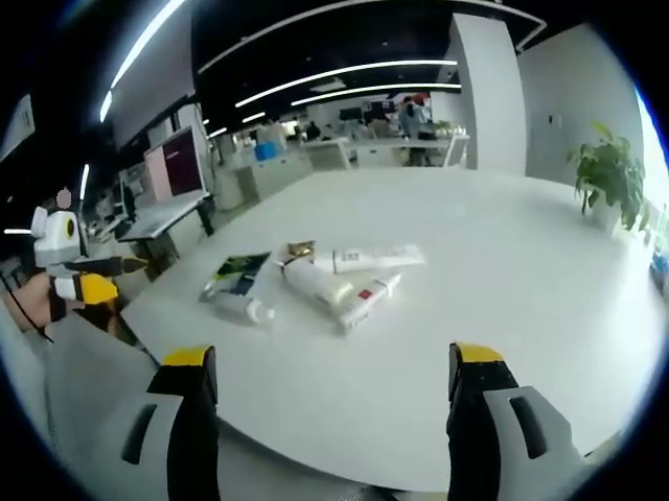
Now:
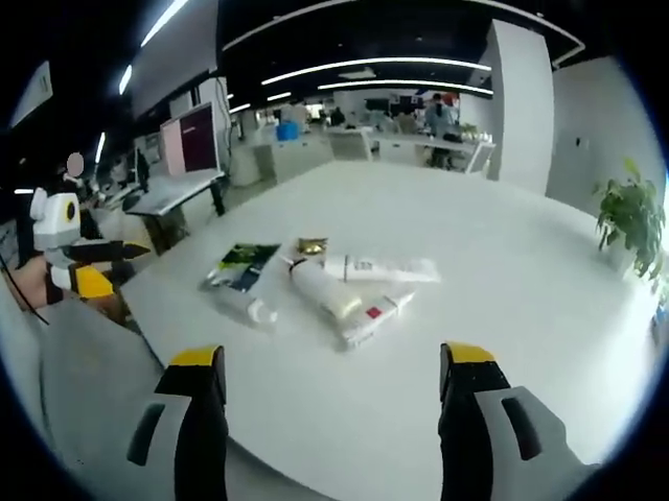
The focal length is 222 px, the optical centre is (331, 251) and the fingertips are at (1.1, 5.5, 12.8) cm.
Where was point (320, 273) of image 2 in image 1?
[311, 268]
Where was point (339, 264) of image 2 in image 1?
[327, 259]
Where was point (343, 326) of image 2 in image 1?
[337, 311]
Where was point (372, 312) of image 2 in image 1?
[364, 294]
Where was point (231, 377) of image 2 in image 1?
[227, 374]
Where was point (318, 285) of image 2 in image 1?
[311, 278]
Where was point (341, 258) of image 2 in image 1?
[329, 253]
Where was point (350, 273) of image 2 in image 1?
[339, 266]
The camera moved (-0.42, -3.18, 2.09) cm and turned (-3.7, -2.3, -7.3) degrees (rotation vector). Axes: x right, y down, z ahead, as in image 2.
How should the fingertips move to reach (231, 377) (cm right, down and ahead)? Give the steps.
Match in image 1: (227, 374)
Lens distortion: too large to triangulate
Depth ≈ 22.1 cm
Right of the camera ≈ -12.3 cm
Down from the camera ≈ 15.6 cm
From the fingertips = (right, down, depth) - fingertips = (-12.3, 15.6, 22.1) - (1.1, 5.5, 12.8) = (-13.4, 10.1, 9.3) cm
Would the fingertips close on that exact spot? no
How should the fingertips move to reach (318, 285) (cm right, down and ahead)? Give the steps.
Match in image 1: (311, 278)
Lens distortion: small
Corrected for the turn = (311, 278) rotated by (3.7, 2.3, 7.3) degrees = (318, 261)
Parallax in y = 261 - 285 = -24 px
Pixels from centre = 261 - 251 = 10 px
Depth = (focal length × move down - pixels from centre × move ahead) / parallax = (222 × (-3.18) - 10 × 2.09) / (-24) = (-705.96 - 20.9) / (-24) = -726.86 / (-24) = 30.3 cm
Right of the camera ≈ -1.7 cm
Down from the camera ≈ 4.8 cm
From the fingertips = (right, down, depth) - fingertips = (-1.7, 4.8, 30.3) - (1.1, 5.5, 12.8) = (-2.8, -0.7, 17.5) cm
Would the fingertips close on that exact spot? no
